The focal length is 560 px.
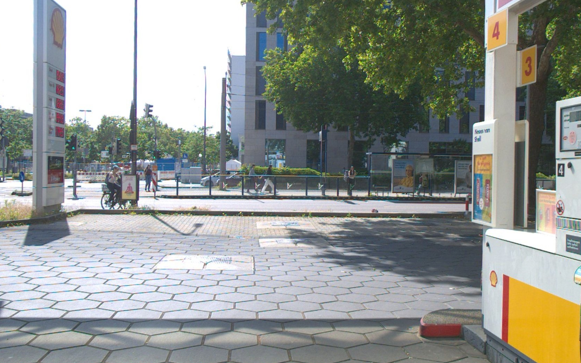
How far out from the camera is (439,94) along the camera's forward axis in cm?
2661

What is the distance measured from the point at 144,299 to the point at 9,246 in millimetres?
5343

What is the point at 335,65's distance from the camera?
50.7 m

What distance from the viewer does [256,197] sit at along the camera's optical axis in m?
31.1

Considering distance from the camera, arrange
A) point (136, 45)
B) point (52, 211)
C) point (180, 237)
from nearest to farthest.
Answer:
point (180, 237), point (52, 211), point (136, 45)

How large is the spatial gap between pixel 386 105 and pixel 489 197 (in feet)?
156

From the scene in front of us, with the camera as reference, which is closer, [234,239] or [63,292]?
[63,292]

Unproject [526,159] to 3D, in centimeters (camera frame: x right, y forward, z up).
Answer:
(203, 483, 18)

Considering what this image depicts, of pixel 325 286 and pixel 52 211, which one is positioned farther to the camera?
pixel 52 211

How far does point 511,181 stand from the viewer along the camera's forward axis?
16.1 ft

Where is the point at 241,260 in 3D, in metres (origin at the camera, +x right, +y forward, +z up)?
(-0.85, 9.79, -1.30)

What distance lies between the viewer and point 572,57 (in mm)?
26935

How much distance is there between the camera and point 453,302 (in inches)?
264

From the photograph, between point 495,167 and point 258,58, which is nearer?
point 495,167

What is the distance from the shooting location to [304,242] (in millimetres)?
12377

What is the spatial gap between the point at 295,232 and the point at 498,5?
1000cm

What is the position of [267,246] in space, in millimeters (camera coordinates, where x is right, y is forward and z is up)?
(-488, 11858, -1310)

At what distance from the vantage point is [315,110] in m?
54.5

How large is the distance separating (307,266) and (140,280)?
2.81 metres

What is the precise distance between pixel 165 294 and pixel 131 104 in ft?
49.6

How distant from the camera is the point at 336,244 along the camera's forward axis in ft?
40.0

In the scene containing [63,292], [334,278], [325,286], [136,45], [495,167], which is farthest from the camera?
[136,45]

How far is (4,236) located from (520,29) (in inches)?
436
